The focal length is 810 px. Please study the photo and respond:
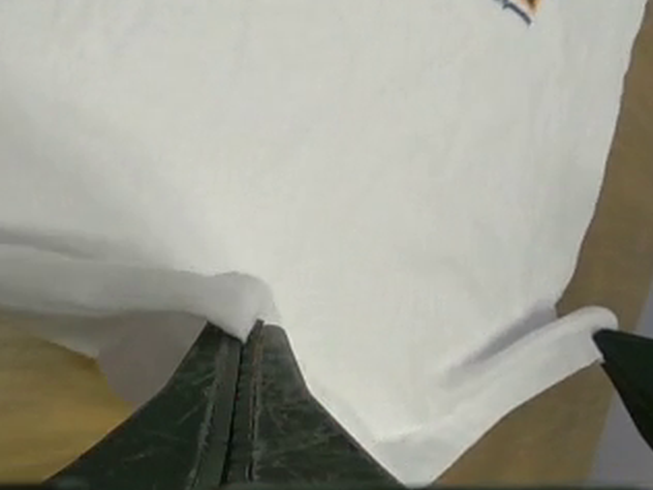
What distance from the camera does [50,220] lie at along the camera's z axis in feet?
0.621

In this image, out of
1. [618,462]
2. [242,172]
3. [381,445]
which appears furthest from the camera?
[618,462]

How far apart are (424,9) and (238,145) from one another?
0.355ft

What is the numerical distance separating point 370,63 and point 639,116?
38.4 centimetres

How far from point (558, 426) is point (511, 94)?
0.361 meters

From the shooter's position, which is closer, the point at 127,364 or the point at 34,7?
the point at 34,7

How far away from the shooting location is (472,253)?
40.2 cm

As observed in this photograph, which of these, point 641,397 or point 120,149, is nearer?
point 120,149

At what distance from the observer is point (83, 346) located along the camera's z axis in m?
0.204

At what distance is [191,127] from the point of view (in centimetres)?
22.0

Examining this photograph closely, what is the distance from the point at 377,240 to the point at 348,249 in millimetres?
21

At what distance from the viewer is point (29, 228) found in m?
0.185

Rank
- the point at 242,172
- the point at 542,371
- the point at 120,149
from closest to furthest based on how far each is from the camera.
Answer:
the point at 120,149, the point at 242,172, the point at 542,371

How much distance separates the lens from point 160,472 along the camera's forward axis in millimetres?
79

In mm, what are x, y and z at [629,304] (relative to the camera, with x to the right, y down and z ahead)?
(274, 54, 750)

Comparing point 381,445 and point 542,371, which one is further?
point 542,371

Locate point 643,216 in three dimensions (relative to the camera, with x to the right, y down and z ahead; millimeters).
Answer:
(270, -25, 706)

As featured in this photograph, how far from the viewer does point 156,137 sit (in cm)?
21.0

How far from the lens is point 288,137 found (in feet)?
0.851

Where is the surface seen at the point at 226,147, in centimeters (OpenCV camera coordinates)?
(-3.0, -2.8, 23.5)

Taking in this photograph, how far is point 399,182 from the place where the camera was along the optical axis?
32.7 centimetres

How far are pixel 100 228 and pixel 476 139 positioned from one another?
216 mm

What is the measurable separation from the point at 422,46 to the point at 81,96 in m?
0.162
